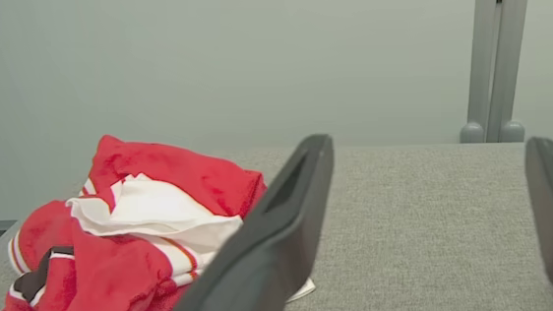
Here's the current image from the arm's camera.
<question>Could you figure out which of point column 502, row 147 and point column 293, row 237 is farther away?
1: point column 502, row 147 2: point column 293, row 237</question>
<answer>1</answer>
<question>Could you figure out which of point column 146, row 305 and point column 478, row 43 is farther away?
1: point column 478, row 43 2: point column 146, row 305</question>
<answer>1</answer>
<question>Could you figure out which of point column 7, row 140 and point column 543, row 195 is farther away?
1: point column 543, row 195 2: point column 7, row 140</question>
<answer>2</answer>
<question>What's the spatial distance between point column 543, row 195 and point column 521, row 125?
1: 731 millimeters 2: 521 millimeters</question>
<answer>1</answer>
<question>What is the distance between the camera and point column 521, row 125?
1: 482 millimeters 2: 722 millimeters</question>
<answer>2</answer>
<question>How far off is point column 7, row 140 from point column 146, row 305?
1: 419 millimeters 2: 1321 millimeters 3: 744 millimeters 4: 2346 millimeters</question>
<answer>3</answer>
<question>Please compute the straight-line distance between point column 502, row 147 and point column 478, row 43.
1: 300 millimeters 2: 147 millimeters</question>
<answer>1</answer>
